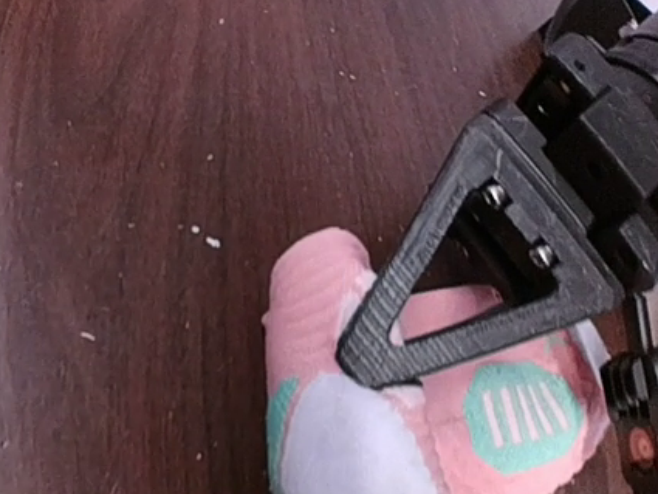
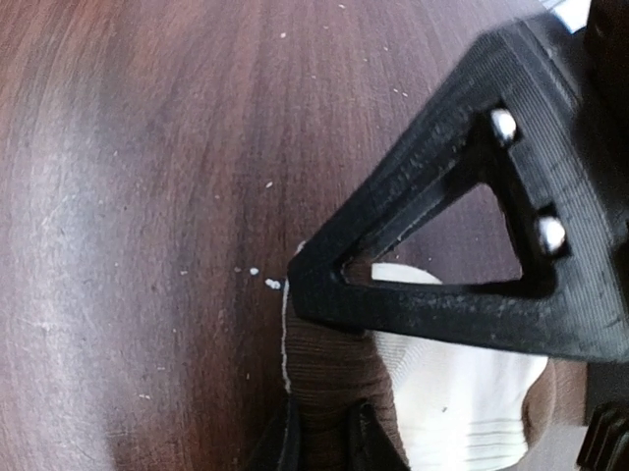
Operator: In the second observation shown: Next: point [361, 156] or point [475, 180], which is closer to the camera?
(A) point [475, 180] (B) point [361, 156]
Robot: A
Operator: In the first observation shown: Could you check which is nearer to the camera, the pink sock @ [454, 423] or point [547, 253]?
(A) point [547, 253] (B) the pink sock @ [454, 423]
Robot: A
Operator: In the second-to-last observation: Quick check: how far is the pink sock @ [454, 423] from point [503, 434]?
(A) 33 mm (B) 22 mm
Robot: B
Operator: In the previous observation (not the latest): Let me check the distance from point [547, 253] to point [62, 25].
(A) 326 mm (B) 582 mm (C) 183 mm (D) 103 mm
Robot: C
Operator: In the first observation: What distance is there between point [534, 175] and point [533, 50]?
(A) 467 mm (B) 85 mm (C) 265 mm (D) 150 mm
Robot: C
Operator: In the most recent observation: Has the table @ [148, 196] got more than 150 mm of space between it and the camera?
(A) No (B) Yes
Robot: A
